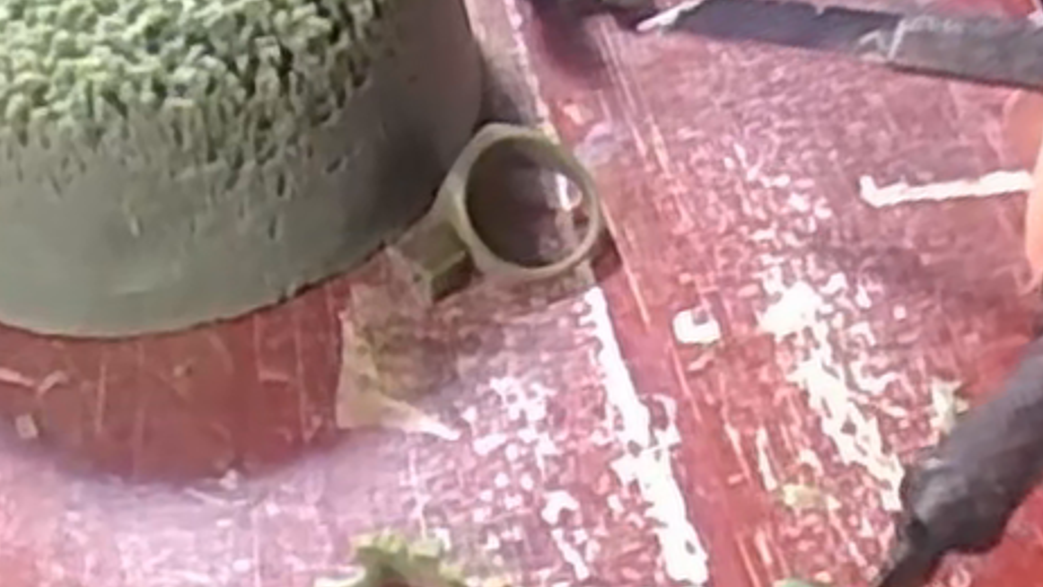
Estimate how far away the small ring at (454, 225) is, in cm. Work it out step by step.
Edge pixels: (556, 138), (436, 301)
Physical size ≈ 3.2 cm
Size in pixels = √((556 - 436)² + (301 - 138)²) = 202 px
Focal length ≈ 1510 px
Depth = focal length · physical size / size in pixels = 1510 · 3.2 / 202 = 23.9 cm
